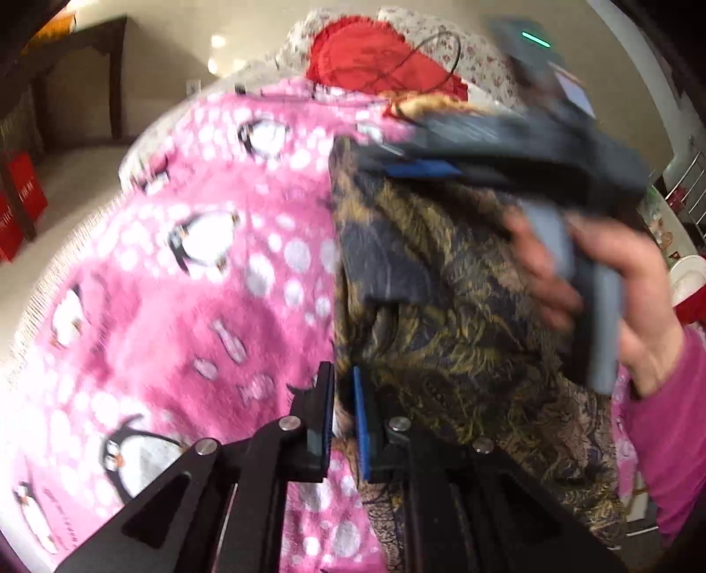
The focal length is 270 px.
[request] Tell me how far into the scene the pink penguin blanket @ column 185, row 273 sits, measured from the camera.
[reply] 13.5 centimeters
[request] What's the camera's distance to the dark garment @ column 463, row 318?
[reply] 17.6 centimeters
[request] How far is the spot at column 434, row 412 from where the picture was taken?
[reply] 14.4 centimeters
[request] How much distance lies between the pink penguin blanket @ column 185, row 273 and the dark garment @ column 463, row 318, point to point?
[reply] 18.1 centimeters
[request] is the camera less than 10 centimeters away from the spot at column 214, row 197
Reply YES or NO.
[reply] NO
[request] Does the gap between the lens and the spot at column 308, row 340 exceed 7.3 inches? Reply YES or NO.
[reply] NO
